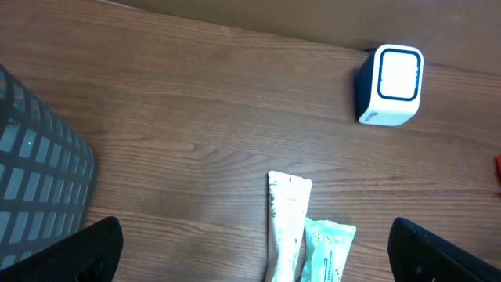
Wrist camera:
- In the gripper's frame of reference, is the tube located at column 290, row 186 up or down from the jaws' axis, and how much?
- down by 0.179 m
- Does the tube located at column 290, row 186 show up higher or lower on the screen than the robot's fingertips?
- higher
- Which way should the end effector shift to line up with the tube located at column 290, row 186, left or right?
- right
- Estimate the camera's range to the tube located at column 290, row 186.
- about 0.420 m
